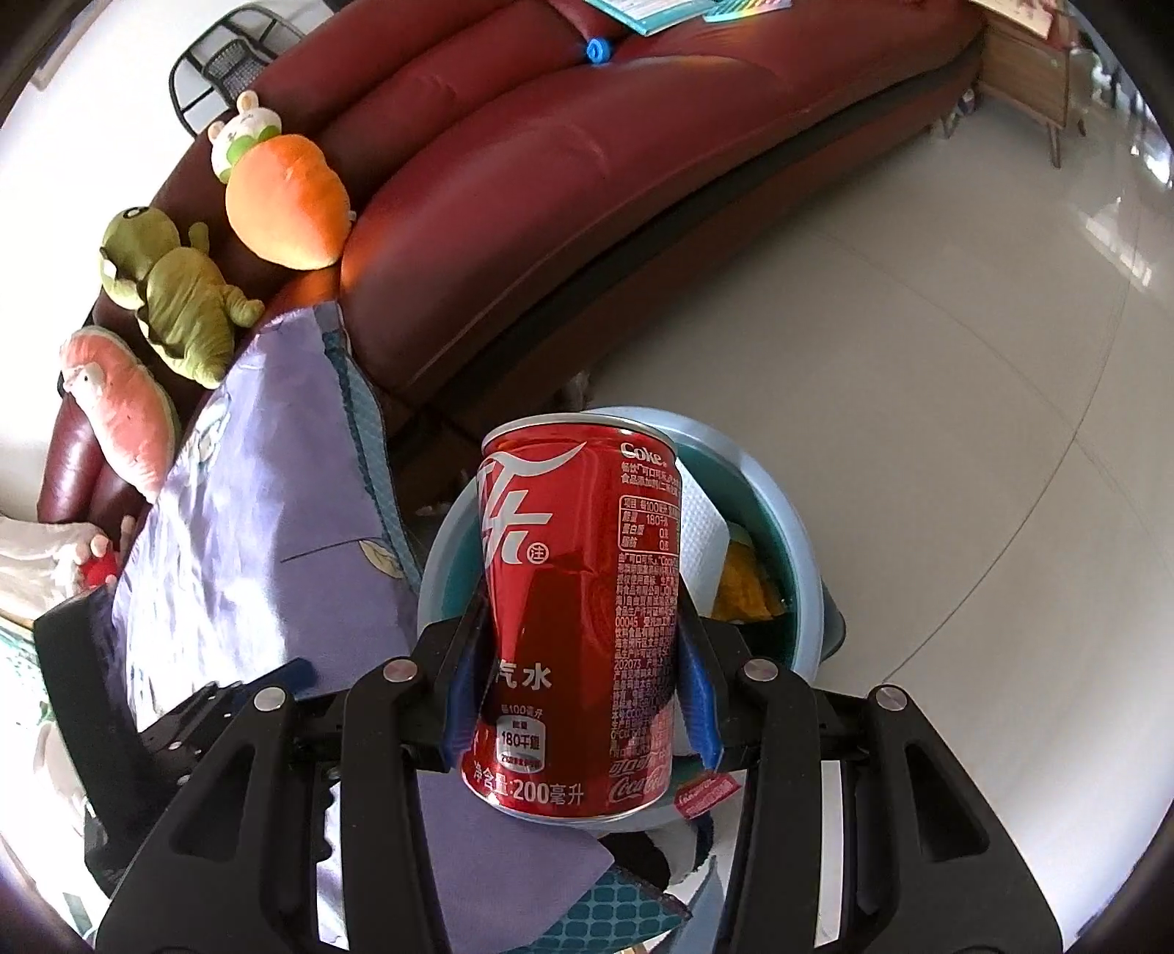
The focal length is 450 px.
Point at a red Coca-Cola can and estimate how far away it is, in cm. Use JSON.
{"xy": [581, 608], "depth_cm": 8.6}
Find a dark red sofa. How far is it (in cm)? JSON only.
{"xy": [587, 169], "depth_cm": 45.0}
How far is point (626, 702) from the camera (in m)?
0.084
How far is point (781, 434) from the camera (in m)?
0.644
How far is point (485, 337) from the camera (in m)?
0.541
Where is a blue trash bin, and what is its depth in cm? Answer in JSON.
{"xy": [800, 557], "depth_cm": 18.4}
